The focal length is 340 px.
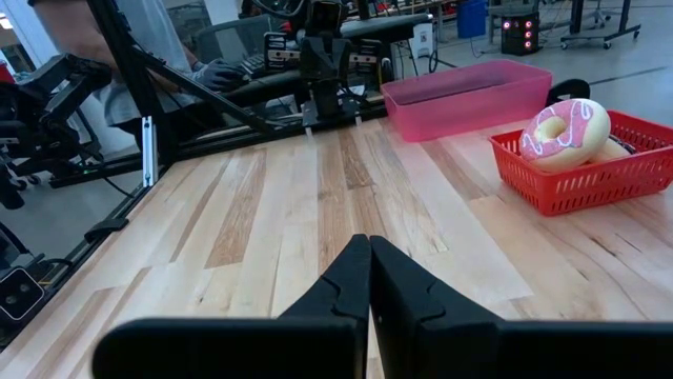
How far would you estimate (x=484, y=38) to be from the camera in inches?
230.40

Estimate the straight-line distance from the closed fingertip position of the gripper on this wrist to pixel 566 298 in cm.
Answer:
23.5

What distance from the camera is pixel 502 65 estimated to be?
2.261 feet

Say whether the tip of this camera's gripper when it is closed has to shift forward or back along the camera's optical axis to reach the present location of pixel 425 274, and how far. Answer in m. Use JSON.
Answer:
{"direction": "back", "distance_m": 0.032}

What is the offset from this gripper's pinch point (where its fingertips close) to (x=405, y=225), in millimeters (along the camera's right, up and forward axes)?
(67, -19, 276)

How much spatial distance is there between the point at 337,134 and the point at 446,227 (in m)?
0.386

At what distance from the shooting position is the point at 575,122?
32.9cm

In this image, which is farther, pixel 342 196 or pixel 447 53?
pixel 447 53

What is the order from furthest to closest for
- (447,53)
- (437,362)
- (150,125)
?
(447,53) > (150,125) > (437,362)

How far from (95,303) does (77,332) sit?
0.039 metres

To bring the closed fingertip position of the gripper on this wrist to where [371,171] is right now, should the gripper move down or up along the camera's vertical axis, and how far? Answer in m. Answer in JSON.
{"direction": "up", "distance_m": 0.051}

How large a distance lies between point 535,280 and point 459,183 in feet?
0.582

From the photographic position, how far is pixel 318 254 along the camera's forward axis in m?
0.371

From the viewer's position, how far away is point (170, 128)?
72.6 centimetres

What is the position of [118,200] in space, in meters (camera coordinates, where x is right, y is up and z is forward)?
(-0.416, -0.016, 0.644)

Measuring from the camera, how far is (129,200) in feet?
1.986

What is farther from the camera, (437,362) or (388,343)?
(388,343)

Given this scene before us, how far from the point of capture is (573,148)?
319 mm

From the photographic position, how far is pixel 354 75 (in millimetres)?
571

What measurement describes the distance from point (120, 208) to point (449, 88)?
0.669 m

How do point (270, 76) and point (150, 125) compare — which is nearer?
point (150, 125)

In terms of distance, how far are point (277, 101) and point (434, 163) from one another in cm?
77.3

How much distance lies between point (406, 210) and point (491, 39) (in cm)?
641.1

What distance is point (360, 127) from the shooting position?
70.3 centimetres

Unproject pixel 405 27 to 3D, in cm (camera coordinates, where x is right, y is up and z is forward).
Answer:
(22.8, 54.7, 113.3)

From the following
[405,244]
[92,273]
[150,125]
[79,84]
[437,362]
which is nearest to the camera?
[437,362]

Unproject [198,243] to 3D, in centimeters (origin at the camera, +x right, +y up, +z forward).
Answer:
(-17.9, -6.6, 43.9)
